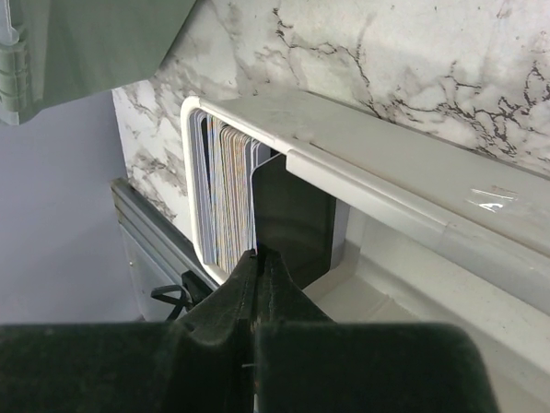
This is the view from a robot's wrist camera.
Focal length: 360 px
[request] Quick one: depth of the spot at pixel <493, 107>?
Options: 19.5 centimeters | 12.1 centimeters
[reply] 12.1 centimeters
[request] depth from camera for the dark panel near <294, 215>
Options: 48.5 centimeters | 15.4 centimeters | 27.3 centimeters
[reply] 15.4 centimeters
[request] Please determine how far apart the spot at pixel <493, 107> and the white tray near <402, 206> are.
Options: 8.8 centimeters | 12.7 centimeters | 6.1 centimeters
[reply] 6.1 centimeters
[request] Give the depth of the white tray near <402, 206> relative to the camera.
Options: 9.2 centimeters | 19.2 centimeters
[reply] 9.2 centimeters
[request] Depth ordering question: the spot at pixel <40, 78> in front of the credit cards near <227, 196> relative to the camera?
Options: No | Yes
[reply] No
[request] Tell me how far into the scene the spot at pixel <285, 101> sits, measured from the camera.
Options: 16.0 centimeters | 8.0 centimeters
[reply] 16.0 centimeters
